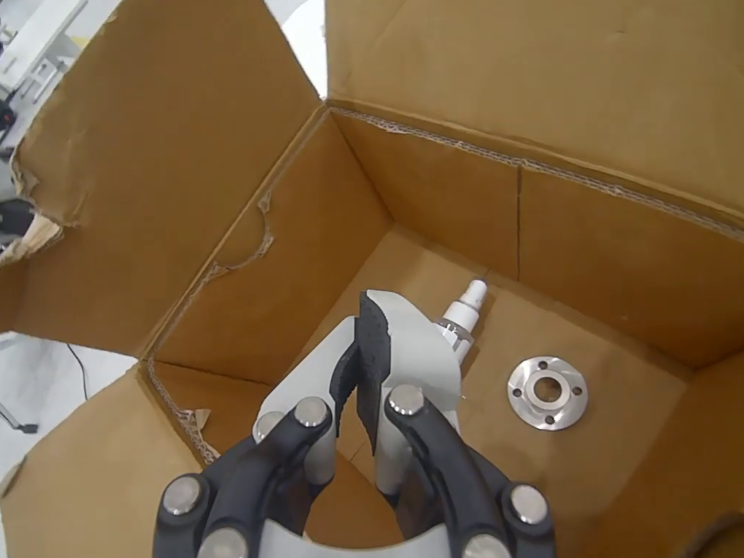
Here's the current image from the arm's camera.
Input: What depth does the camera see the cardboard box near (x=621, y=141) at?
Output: Roughly 140 millimeters.
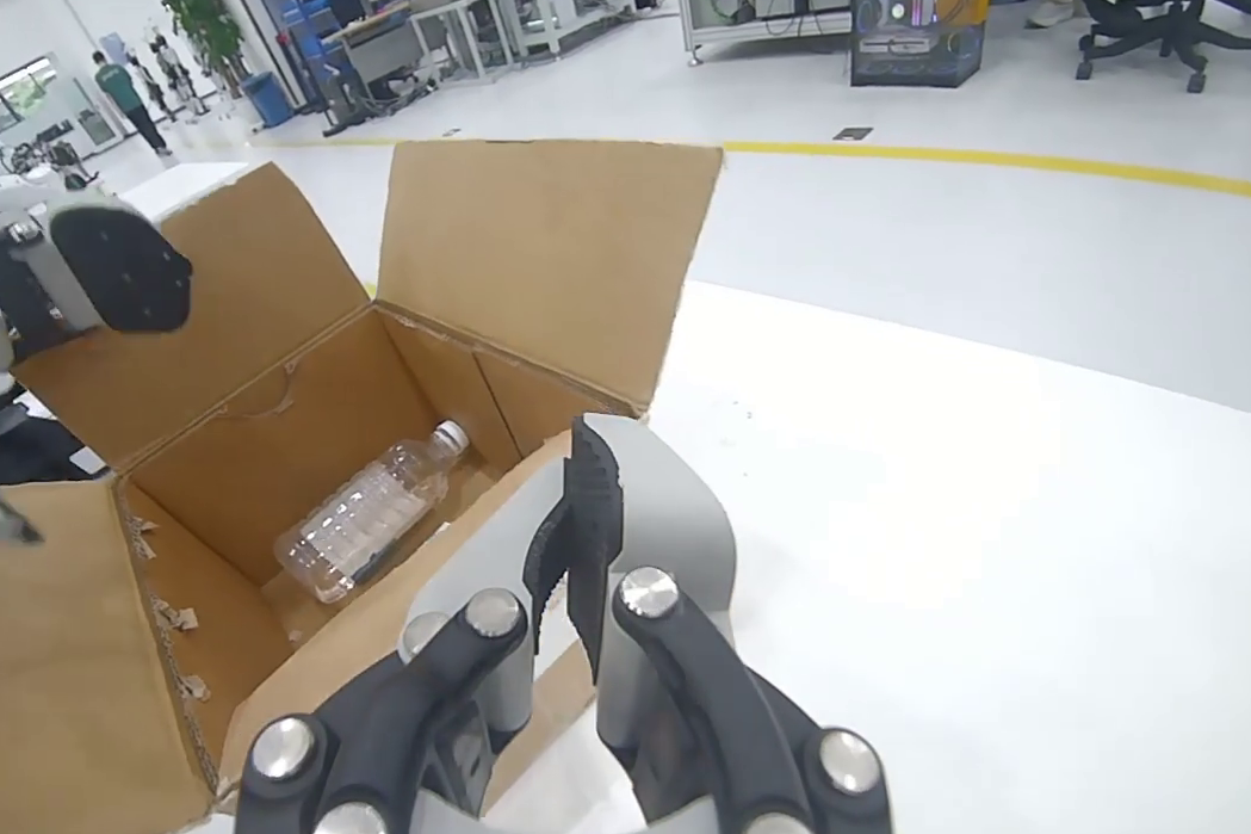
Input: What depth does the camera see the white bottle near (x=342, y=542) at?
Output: Roughly 459 millimeters.
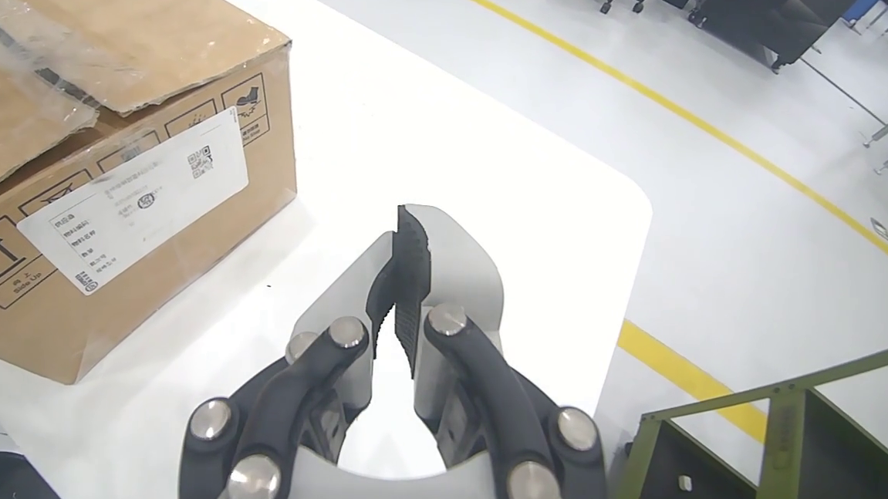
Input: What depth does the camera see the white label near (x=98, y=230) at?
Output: Roughly 202 millimeters.
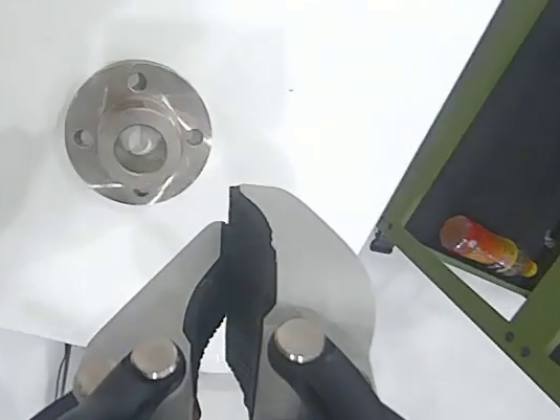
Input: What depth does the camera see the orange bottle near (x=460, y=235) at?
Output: Roughly 828 millimeters.
